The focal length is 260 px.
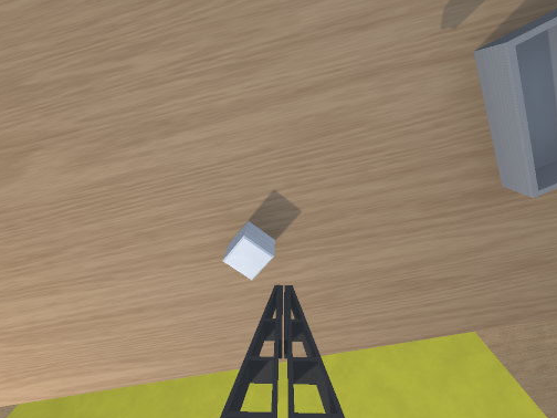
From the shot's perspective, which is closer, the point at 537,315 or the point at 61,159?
the point at 61,159

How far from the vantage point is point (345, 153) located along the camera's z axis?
0.814 feet

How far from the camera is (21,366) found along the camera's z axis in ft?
1.180

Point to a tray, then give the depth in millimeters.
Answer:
(538, 101), 227 millimeters

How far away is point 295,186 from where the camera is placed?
0.261 meters

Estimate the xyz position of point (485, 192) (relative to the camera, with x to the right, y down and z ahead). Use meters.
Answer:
(0.204, -0.016, 0.260)

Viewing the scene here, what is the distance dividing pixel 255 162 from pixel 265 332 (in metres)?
0.167

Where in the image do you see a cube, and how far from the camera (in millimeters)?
[250, 251], 248 millimeters

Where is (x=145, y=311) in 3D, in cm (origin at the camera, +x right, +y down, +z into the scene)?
(-16.2, 12.4, 32.1)

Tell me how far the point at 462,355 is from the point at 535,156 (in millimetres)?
583

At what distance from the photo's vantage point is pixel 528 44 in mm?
211

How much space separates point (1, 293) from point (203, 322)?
23.9 centimetres

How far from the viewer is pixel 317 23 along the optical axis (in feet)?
0.692

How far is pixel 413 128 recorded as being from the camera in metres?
0.239

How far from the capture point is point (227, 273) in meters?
0.300

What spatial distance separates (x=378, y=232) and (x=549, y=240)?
0.596 ft

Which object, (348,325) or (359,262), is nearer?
(359,262)

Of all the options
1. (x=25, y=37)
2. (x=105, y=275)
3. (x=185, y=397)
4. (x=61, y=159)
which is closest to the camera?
(x=25, y=37)

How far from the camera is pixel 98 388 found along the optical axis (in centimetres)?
37.4
